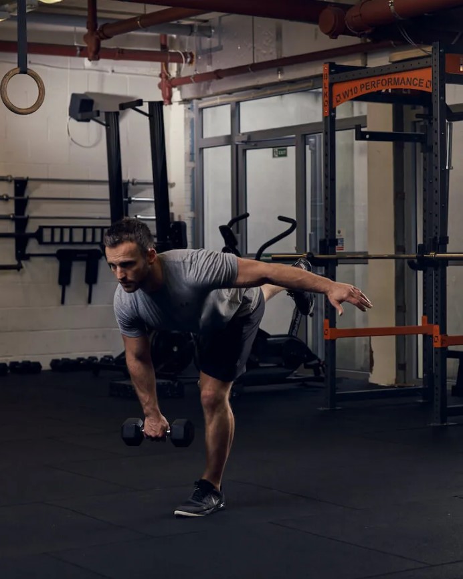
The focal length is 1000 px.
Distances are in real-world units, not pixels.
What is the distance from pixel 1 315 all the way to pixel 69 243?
0.88 m

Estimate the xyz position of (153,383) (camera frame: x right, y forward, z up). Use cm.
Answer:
(-28, 360, -34)

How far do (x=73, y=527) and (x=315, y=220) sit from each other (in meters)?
5.16

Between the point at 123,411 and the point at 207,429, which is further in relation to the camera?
the point at 123,411

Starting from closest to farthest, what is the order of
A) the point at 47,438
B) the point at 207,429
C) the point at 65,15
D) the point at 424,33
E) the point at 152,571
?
the point at 152,571 → the point at 207,429 → the point at 47,438 → the point at 424,33 → the point at 65,15

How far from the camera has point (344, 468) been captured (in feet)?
14.9

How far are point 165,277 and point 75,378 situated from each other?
5049 millimetres

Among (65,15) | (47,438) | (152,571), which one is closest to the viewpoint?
(152,571)

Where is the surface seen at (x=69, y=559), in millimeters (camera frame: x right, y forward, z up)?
(-499, 3100, -836)

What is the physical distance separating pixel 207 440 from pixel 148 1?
3788mm

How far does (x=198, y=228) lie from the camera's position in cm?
951

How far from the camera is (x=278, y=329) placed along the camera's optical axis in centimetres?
882

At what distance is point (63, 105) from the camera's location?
9.03 meters

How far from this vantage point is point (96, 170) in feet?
30.3

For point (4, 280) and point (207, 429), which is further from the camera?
point (4, 280)

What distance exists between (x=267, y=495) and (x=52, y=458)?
4.37 ft

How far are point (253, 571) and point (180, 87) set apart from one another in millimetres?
7095

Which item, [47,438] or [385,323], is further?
[385,323]

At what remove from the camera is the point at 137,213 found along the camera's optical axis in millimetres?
9523

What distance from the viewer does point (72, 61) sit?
29.8 feet

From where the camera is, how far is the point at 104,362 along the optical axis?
8.35 meters

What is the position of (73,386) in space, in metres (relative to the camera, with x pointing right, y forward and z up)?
(-1.23, 7.84, -0.76)

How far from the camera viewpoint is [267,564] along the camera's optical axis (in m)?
3.01
